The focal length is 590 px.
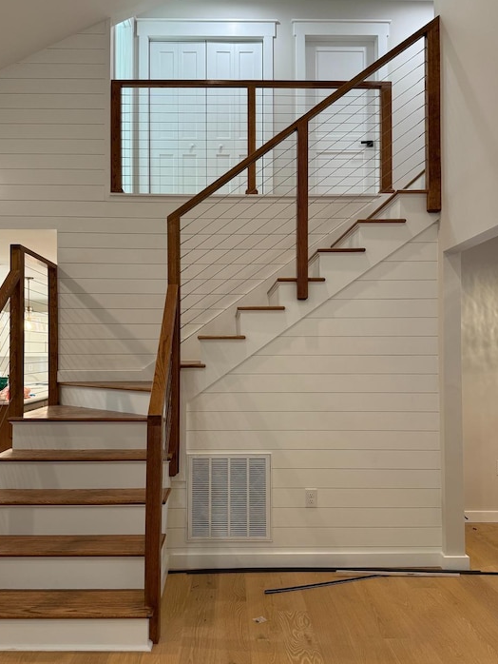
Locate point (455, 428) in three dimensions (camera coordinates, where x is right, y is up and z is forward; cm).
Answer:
(135, -63, 389)

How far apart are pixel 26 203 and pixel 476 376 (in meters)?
3.92

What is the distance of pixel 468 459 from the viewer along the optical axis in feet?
16.3

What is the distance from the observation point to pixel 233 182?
18.0 feet

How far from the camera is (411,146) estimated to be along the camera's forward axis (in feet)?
19.0

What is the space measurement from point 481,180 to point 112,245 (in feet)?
8.89

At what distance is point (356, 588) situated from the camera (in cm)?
353

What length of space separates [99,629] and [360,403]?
6.87ft

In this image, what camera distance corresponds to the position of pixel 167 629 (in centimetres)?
295

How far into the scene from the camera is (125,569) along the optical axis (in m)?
2.98

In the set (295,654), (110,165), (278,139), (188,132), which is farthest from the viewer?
(188,132)

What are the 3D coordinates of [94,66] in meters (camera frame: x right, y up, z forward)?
(-1.21, 2.09, 4.62)

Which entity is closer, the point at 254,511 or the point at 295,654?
the point at 295,654

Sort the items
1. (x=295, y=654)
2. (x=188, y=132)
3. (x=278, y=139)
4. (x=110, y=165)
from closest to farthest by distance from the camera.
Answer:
(x=295, y=654), (x=278, y=139), (x=110, y=165), (x=188, y=132)

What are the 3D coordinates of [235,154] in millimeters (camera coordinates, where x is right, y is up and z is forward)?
(-132, 1680, 5617)

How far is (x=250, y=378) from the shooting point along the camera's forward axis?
3.88 metres

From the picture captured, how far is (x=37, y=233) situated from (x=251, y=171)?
1810mm

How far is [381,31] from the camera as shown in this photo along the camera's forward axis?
6.01 meters

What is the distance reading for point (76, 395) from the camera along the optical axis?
4.43 m

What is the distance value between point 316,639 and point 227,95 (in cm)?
451

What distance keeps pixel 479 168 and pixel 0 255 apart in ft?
15.6

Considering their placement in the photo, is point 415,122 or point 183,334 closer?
point 183,334
